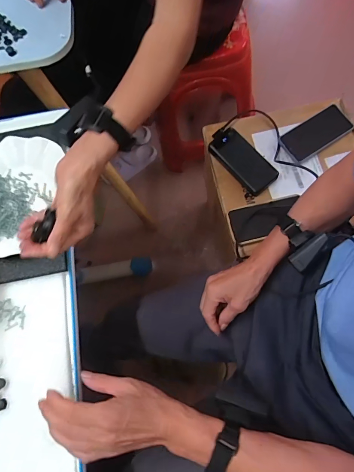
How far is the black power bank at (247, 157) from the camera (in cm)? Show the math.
Edges: (214, 133), (268, 187)
Physical size: about 16.4 cm
Apparent size = sqrt((268 - 214)^2 + (187 - 133)^2) = 76 px
Focal length: about 330 px
Distance from the camera = focal length * physical size / apparent size = 330 * 16.4 / 76 = 71.2 cm
